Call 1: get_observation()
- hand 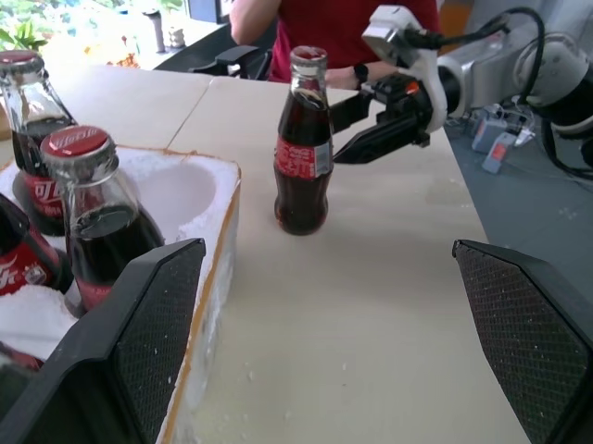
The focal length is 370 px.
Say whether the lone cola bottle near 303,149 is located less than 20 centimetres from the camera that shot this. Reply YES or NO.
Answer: NO
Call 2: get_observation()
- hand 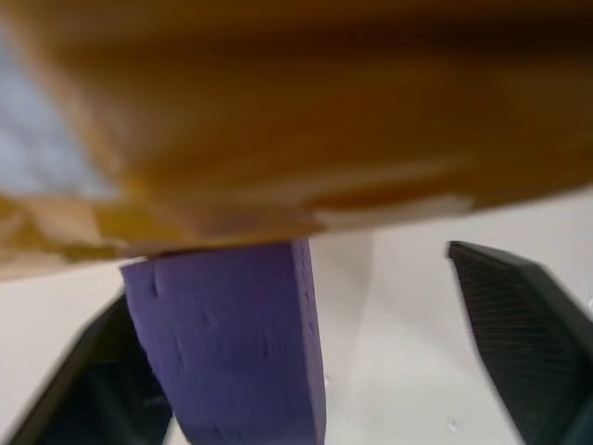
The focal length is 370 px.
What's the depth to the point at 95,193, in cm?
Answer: 6.2
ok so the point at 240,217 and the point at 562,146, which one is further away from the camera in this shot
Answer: point at 562,146
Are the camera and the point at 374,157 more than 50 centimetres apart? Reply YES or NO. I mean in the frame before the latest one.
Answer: NO
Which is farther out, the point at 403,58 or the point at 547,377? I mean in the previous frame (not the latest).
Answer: point at 403,58
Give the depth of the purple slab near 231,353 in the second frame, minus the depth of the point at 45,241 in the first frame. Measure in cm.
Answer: -16.9
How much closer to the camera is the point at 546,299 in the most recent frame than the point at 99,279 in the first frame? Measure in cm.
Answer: 12.2
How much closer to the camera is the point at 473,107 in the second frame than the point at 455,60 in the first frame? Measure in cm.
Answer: 27.7
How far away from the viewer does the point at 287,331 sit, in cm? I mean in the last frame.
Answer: 5.4
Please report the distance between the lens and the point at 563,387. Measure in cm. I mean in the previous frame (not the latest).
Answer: 6.2
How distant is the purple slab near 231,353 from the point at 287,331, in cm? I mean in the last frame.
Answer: 0.9
